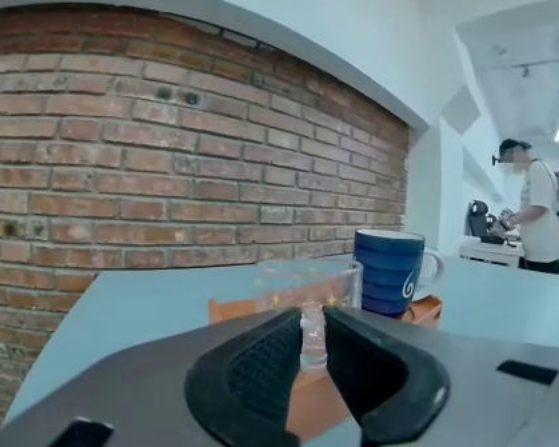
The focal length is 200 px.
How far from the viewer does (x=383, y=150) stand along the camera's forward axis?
0.818 meters

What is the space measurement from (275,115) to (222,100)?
163mm

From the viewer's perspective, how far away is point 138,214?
438mm

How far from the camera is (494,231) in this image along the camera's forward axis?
5.400 feet

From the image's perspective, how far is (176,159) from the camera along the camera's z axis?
0.464m

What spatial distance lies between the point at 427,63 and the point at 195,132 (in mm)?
1252

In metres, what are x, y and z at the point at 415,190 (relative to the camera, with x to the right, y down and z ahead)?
(0.710, -0.172, 0.904)

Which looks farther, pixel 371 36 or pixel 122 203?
pixel 371 36

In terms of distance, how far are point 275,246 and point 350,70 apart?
636mm

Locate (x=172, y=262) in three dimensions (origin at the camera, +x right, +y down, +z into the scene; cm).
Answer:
(-26.9, 9.8, 48.6)

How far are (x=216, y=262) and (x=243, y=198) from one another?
0.616 ft

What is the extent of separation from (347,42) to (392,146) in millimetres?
542

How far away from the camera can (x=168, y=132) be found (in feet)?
1.463

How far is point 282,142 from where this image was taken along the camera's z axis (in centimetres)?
58.7

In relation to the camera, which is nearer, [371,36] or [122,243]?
[122,243]

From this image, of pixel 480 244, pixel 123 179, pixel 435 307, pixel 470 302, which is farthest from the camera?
pixel 480 244

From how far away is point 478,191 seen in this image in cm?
180.7

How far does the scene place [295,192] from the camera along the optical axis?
628 millimetres

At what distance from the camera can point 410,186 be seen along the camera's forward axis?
93.0 cm

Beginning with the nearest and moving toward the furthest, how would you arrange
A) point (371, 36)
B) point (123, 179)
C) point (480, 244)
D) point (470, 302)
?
point (470, 302) → point (123, 179) → point (371, 36) → point (480, 244)

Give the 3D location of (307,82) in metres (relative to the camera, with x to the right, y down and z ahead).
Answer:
(0.085, -0.489, 0.599)

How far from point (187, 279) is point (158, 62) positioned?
545mm

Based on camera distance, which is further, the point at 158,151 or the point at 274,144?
the point at 274,144
